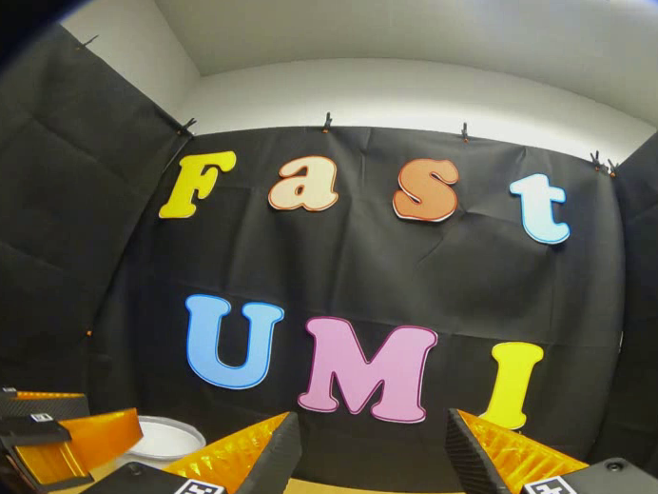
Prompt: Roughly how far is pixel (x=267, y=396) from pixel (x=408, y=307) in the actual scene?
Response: 0.495 m

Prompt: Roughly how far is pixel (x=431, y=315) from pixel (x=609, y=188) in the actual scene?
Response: 0.912 m

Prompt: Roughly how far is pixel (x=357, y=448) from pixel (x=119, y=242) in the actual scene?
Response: 1.102 m

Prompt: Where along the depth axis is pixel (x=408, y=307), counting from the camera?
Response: 0.769 m

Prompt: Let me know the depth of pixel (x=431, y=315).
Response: 0.751 m

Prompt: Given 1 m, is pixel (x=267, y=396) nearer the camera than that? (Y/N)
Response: Y

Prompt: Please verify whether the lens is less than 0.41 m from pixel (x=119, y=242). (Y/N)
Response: N

